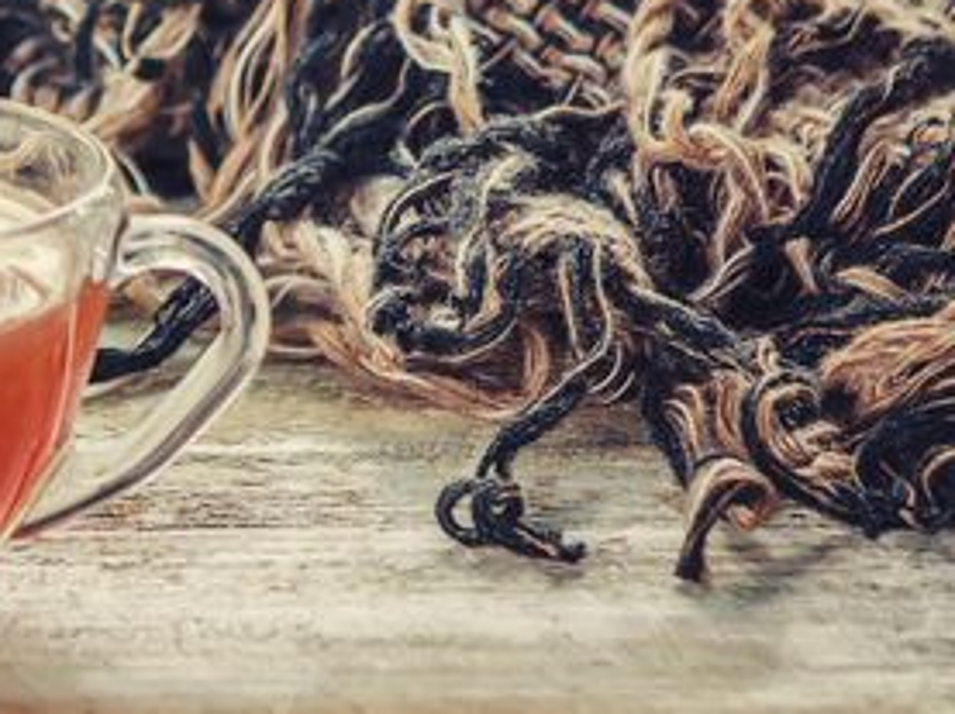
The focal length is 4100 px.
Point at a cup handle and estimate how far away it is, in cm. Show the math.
Location: (205, 374)
Edges: (49, 529), (229, 239)
Span in pixels = √((229 - 49)² + (529 - 239)²) = 341 px
Real span ≈ 5.2 cm
Distance from the camera = focal length × real span / span in pixels = 4100 × 5.2 / 341 = 62.5 cm
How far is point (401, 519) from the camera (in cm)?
66.9
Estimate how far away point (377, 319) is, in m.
0.71
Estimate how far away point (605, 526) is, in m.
0.67
